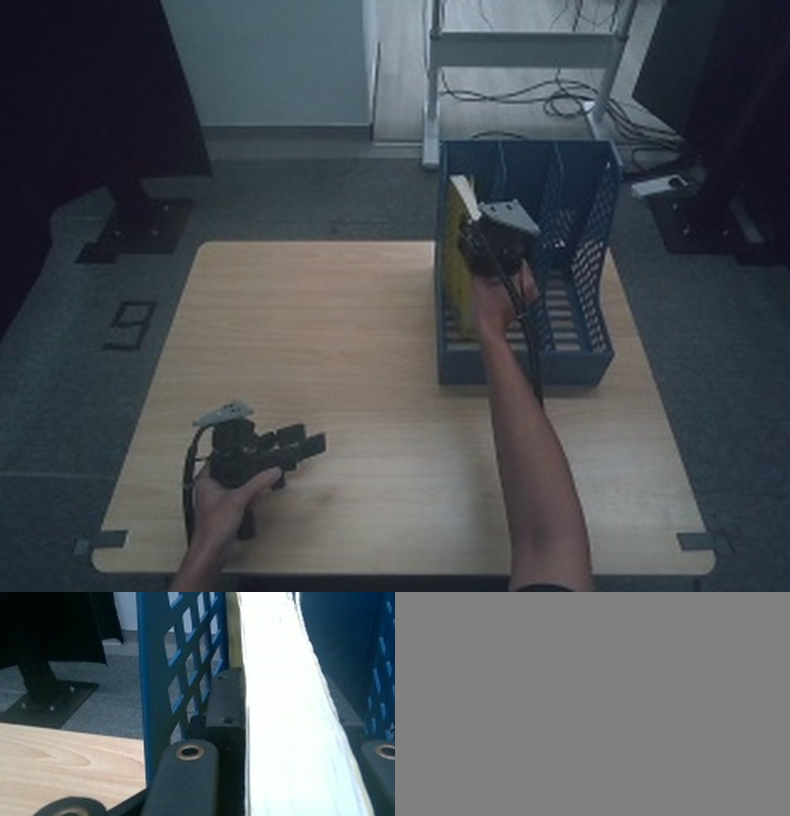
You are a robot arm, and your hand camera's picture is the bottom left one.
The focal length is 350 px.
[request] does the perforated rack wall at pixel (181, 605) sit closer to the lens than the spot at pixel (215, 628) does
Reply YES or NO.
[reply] YES
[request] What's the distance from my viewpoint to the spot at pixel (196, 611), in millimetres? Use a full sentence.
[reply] Relative to the camera, the spot at pixel (196, 611) sits at a depth of 145 mm.
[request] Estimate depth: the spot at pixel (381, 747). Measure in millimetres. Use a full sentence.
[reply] The spot at pixel (381, 747) is at a depth of 70 mm.
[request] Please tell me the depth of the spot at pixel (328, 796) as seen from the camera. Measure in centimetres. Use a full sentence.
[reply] In camera coordinates, the spot at pixel (328, 796) has a depth of 6.3 cm.
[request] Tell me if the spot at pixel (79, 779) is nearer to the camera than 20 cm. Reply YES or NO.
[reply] NO
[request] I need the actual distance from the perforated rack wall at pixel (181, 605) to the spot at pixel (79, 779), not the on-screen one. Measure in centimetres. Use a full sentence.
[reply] The Euclidean distance from the perforated rack wall at pixel (181, 605) to the spot at pixel (79, 779) measures 29.0 cm.
